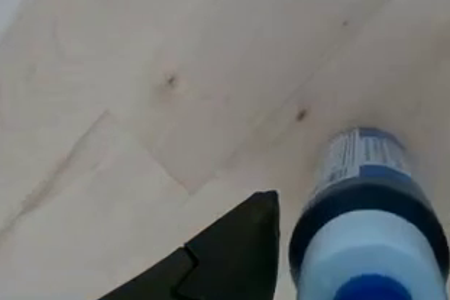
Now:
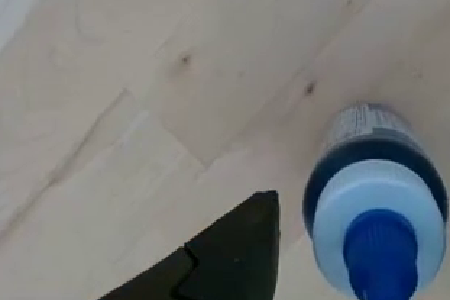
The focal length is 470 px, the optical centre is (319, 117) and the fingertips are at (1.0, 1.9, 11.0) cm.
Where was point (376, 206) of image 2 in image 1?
[369, 271]
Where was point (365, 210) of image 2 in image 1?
[357, 275]
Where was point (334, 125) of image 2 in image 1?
[329, 152]
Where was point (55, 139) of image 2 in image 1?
[31, 163]
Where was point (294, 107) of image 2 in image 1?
[285, 133]
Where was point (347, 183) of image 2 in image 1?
[338, 239]
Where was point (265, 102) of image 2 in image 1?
[255, 126]
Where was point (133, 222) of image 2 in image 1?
[113, 251]
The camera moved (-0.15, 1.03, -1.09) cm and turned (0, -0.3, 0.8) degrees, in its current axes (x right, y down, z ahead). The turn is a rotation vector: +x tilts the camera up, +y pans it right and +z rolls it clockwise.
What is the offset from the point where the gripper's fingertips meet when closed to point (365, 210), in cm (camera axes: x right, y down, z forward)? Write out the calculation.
Same point in image 1: (357, 275)
Lens distortion: small
With the camera's turn undone = (357, 275) rotated by (0, 0.3, -0.8) degrees = (362, 275)
Shift in y = 275 − 210 = 65 px
Pixels from centre = 275 − 117 = 158 px
Depth = (focal length × move down − pixels from centre × move ahead) ÷ shift = (470 × 1.03 − 158 × (-1.09)) ÷ 65 = (484.1 − (-172.22)) ÷ 65 = 656.32 ÷ 65 = 10.1 cm
Right of the camera = (x − centre x) × depth ÷ focal length = (365 − 319) × 10.1 ÷ 470 = 1.0 cm
Down from the camera = (y − centre y) × depth ÷ focal length = (210 − 117) × 10.1 ÷ 470 = 2.0 cm
Offset = (right, down, depth) − fingertips = (1.0, 2.0, 10.1) − (1.0, 1.9, 11.0) = (0.0, 0.1, -0.9) cm
If I closed now, would that point be between the fingertips? yes
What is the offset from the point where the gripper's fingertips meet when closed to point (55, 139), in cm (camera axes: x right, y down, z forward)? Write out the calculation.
Same point in image 1: (31, 163)
Lens distortion: small
With the camera's turn undone = (31, 163) rotated by (0, 0.3, -0.8) degrees = (35, 167)
Shift in y = 167 − 139 = 28 px
Pixels from centre = 167 − 117 = 50 px
Depth = (focal length × move down − pixels from centre × move ahead) ÷ shift = (470 × 1.03 − 50 × (-1.09)) ÷ 28 = (484.1 − (-54.5)) ÷ 28 = 538.6 ÷ 28 = 19.2 cm
Right of the camera = (x − centre x) × depth ÷ focal length = (55 − 319) × 19.2 ÷ 470 = -10.8 cm
Down from the camera = (y − centre y) × depth ÷ focal length = (139 − 117) × 19.2 ÷ 470 = 0.9 cm
Offset = (right, down, depth) − fingertips = (-10.8, 0.9, 19.2) − (1.0, 1.9, 11.0) = (-11.8, -1.0, 8.2) cm
If I closed now, would that point be between the fingertips? no
